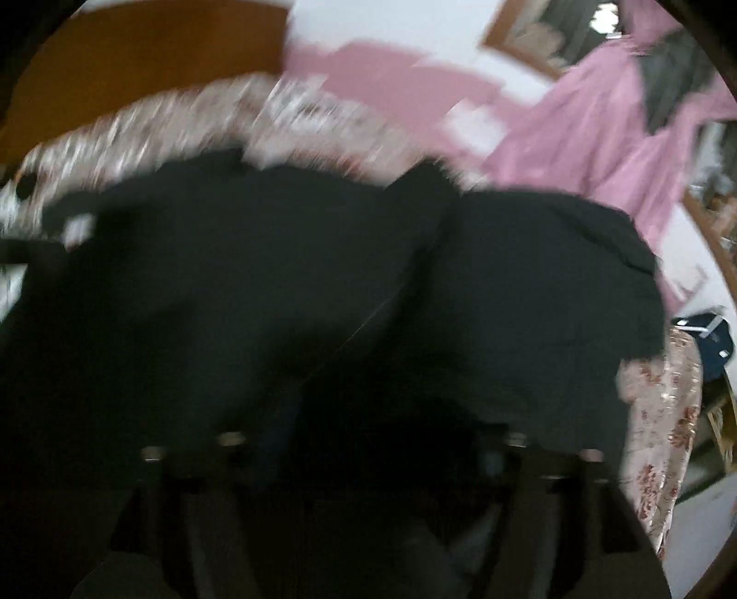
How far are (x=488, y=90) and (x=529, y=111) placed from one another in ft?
0.49

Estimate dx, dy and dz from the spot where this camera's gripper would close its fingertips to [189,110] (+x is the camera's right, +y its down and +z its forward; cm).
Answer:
(-57.8, -67.2, 45.2)

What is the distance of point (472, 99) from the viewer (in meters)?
0.70

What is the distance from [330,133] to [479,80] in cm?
54.5

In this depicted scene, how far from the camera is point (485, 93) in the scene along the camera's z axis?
0.67 m

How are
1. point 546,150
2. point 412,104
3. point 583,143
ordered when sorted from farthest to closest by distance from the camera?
1. point 412,104
2. point 546,150
3. point 583,143

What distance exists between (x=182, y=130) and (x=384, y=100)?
2.357 ft

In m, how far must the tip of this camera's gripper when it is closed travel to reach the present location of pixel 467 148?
0.97

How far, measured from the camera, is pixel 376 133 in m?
0.68

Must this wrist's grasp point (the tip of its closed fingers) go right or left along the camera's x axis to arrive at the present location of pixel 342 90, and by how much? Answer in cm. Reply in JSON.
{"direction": "left", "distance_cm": 12.1}

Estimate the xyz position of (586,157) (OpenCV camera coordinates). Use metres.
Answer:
(0.643, -0.458, 0.563)

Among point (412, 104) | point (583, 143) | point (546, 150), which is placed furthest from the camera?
point (412, 104)

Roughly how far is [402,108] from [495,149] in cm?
37.2

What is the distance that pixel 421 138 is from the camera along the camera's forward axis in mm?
877

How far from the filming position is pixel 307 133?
653mm

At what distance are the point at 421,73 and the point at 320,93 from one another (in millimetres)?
461

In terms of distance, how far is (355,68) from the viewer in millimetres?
806

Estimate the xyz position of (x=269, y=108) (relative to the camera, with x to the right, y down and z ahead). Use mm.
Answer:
(-354, -704, 746)

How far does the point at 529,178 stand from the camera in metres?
0.73

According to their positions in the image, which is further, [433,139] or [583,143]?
[433,139]

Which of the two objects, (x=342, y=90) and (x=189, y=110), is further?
(x=342, y=90)

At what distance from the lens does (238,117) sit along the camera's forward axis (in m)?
0.67

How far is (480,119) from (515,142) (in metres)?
0.14

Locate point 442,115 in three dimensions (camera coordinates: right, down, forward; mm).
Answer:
(248, -683, 790)

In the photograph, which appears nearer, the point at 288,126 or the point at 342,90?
the point at 288,126
